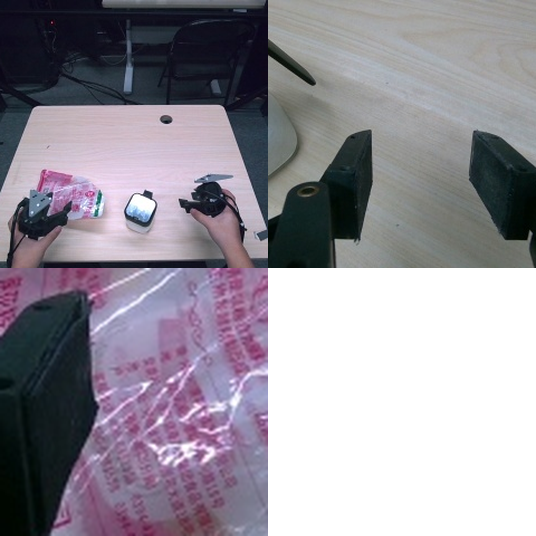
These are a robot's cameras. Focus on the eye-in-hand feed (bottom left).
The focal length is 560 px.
Input: checking depth order, the bag at pixel (238, 361) or pixel (80, 345) nearer the camera?
Output: pixel (80, 345)
Input: Tell me the distance from the camera to pixel (21, 384). (Unit: centimetres) No need to be exact.
Output: roughly 8 cm
Input: How far back from the lens is pixel (16, 532)? (Unit: centimetres) No need to be exact.
Output: roughly 8 cm
